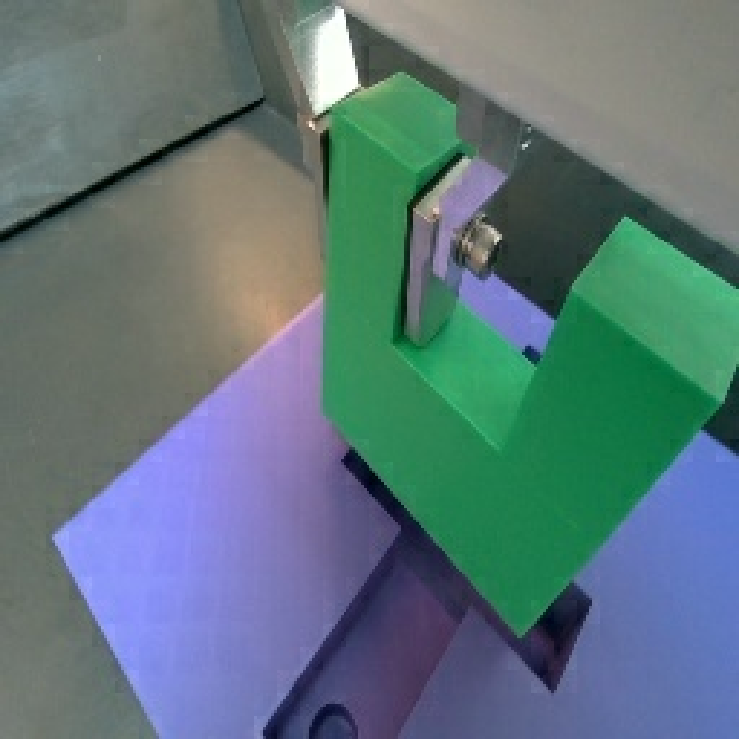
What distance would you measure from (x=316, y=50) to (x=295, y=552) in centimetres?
13.3

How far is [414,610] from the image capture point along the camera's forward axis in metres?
0.19

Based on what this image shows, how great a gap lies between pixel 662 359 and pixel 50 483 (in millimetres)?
280

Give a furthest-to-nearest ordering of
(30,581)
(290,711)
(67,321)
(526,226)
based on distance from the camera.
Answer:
(526,226), (67,321), (30,581), (290,711)

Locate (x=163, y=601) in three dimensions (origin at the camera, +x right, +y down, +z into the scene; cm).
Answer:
(-7.3, 6.4, 16.5)

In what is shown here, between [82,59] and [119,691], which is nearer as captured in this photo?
[119,691]

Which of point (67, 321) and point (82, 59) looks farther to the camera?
point (82, 59)

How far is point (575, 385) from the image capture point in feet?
0.33

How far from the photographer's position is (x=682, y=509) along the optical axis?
198 mm

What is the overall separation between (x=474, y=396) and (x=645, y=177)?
7.4 centimetres

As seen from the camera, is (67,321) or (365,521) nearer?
(365,521)

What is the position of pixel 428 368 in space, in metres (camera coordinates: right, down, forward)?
(0.021, 0.000, 0.138)

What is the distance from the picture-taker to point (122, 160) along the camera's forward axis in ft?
1.24

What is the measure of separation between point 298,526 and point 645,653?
0.14 meters

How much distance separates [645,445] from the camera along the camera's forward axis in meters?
0.09

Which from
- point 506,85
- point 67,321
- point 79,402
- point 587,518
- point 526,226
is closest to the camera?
point 506,85

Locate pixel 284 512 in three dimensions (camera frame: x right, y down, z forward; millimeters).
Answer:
(-32, 44, 185)

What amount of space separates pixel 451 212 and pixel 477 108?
19mm

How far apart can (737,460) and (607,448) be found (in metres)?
0.17

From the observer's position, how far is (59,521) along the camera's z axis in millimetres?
232

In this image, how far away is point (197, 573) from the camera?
0.560 ft

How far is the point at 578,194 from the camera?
0.983 feet

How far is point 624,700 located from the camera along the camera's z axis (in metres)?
0.16
